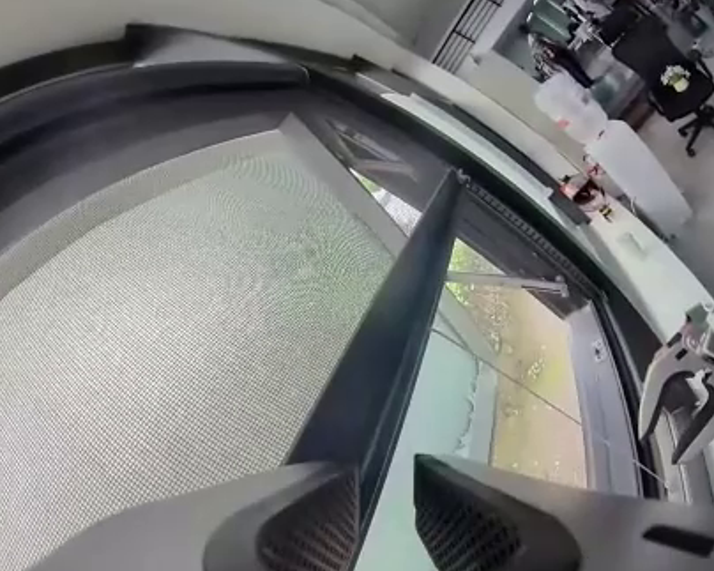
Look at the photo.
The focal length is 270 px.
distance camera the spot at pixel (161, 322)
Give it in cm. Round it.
26

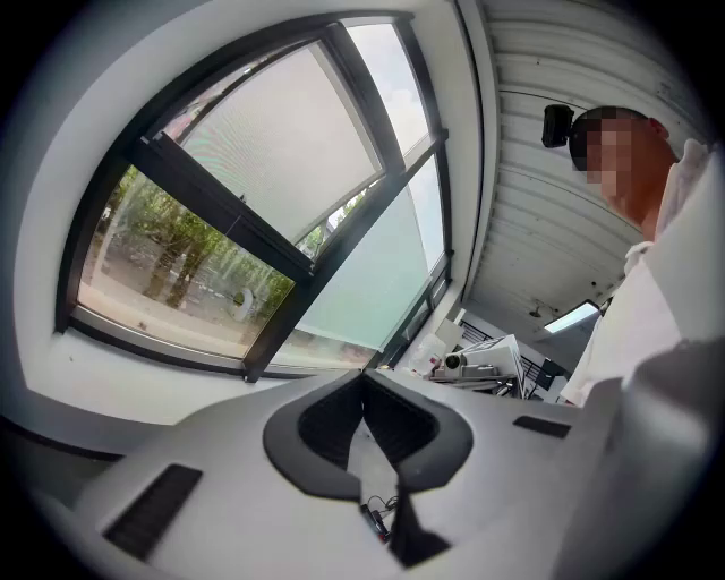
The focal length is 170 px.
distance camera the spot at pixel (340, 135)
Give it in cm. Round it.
71

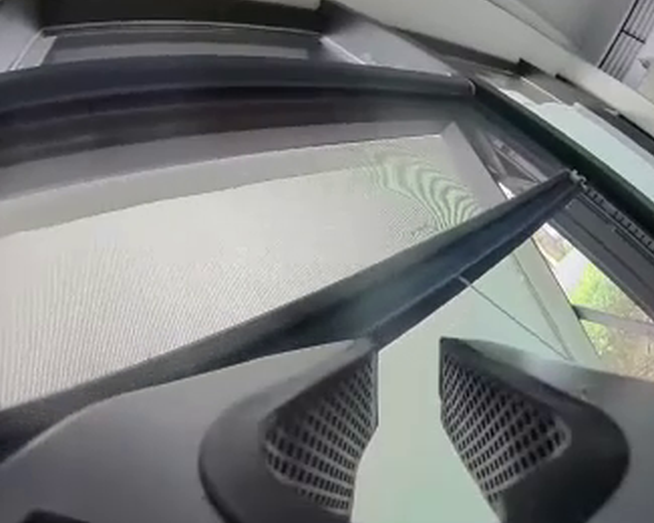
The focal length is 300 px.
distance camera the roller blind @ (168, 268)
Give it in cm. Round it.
34

